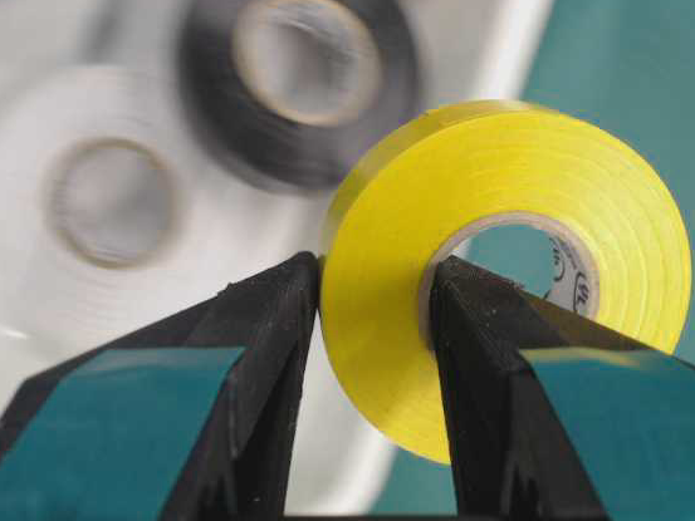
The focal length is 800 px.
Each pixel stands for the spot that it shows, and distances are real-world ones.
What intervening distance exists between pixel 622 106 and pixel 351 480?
0.151 meters

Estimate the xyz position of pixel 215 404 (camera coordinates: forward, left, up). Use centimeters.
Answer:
(8.4, 1.4, -1.5)

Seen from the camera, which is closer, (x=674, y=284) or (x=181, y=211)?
(x=674, y=284)

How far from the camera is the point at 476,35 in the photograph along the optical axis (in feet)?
0.728

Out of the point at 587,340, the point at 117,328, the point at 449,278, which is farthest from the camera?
the point at 117,328

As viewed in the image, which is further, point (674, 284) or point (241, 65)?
point (241, 65)

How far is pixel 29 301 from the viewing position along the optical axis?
23.7 cm

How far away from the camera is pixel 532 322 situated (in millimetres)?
107

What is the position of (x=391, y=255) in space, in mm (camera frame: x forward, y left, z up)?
(136, -7, 1)

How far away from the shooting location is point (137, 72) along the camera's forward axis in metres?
0.238

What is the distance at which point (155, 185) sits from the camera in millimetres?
242

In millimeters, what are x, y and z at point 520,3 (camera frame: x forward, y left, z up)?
(215, -47, 70)

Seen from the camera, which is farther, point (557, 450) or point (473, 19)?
point (473, 19)

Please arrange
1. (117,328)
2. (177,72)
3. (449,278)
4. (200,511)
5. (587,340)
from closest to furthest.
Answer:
(200,511)
(587,340)
(449,278)
(177,72)
(117,328)

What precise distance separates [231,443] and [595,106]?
210 mm

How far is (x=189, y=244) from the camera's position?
0.249 metres

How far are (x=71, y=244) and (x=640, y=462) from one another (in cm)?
19.4

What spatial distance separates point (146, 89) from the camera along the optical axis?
237mm

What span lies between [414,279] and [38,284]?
0.466ft

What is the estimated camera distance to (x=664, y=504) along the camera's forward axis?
69 millimetres

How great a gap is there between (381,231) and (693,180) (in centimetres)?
17.8

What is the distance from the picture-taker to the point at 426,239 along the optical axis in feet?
0.444
